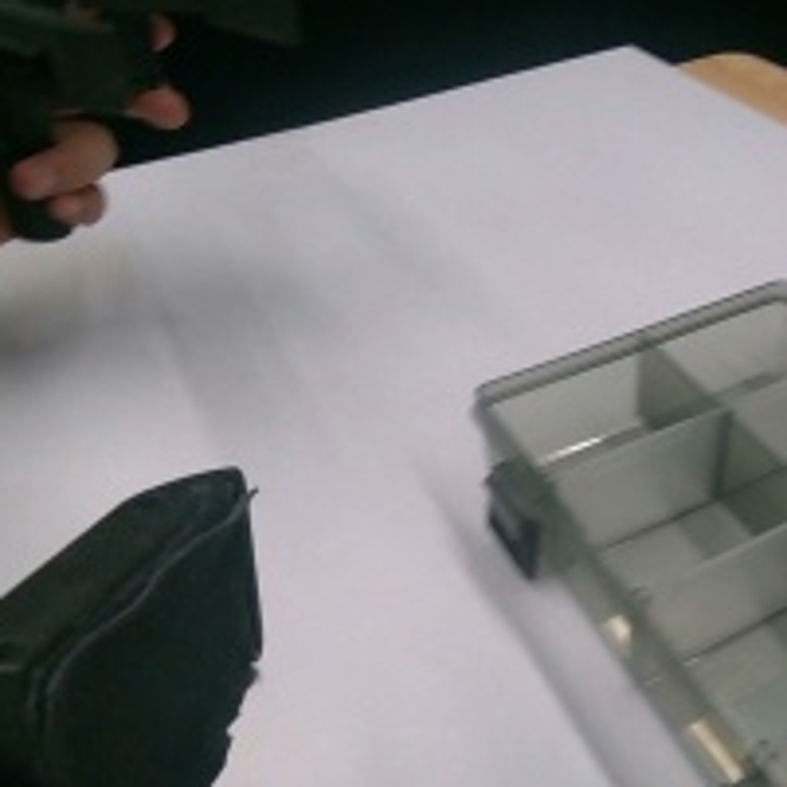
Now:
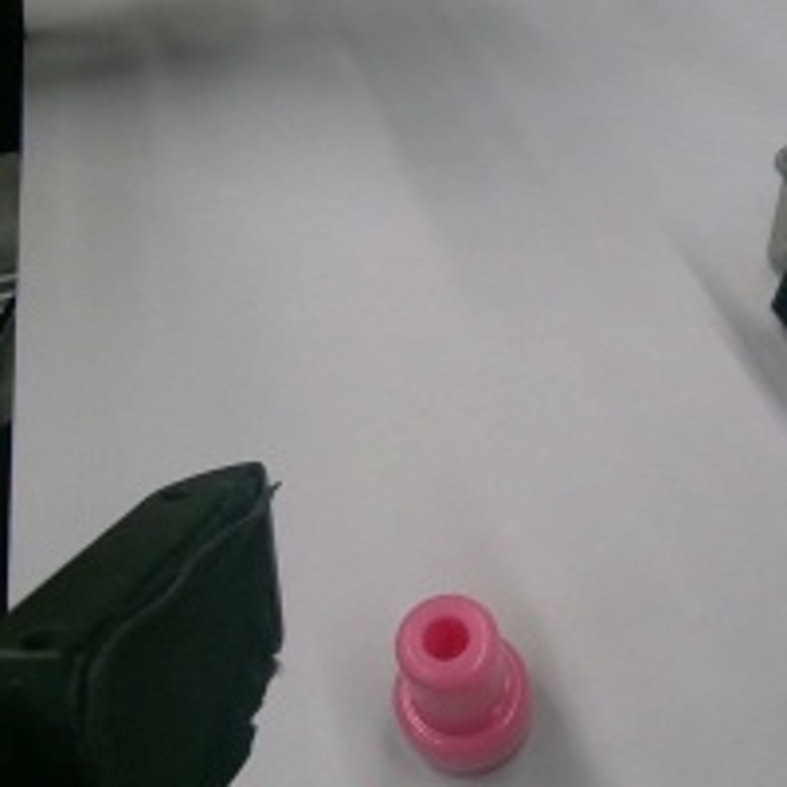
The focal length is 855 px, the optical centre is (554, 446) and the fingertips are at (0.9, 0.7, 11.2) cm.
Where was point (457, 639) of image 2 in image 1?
out of view
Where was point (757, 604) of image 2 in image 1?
[469, 784]
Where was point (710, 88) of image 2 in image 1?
[455, 336]
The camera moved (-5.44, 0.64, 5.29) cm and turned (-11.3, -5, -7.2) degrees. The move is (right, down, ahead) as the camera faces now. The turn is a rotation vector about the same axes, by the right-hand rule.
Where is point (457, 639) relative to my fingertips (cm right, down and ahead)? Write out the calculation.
In image 1: out of view, so can't triangulate
Depth by eye ≈ 14.7 cm
Right of the camera = (x - centre x) × depth / focal length = (457 - 554) × 14.7 / 855 = -1.7 cm
Down from the camera = (y - centre y) × depth / focal length = (639 - 446) × 14.7 / 855 = 3.3 cm
From the fingertips = (right, down, depth) - fingertips = (-1.7, 3.3, 14.7) - (0.9, 0.7, 11.2) = (-2.6, 2.6, 3.5) cm
Between the fingers? no
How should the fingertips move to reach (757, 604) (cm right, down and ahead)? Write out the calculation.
In image 1: (469, 784)
Lens distortion: small
With the camera's turn undone = (469, 784) rotated by (11.3, 5, 7.2) degrees = (518, 592)
Parallax in x = 518 - 757 = -239 px
Pixels from centre = 518 - 554 = -36 px
Depth = (focal length × move right - pixels from centre × move ahead) / parallax = (855 × (-5.44) - (-36) × 5.29) / (-239) = (-4651.2 - (-190.44)) / (-239) = -4460.76 / (-239) = 18.7 cm
Right of the camera = (x - centre x) × depth / focal length = (757 - 554) × 18.7 / 855 = 4.4 cm
Down from the camera = (y - centre y) × depth / focal length = (604 - 446) × 18.7 / 855 = 3.5 cm
From the fingertips = (right, down, depth) - fingertips = (4.4, 3.5, 18.7) - (0.9, 0.7, 11.2) = (3.5, 2.8, 7.5) cm
Between the fingers? no
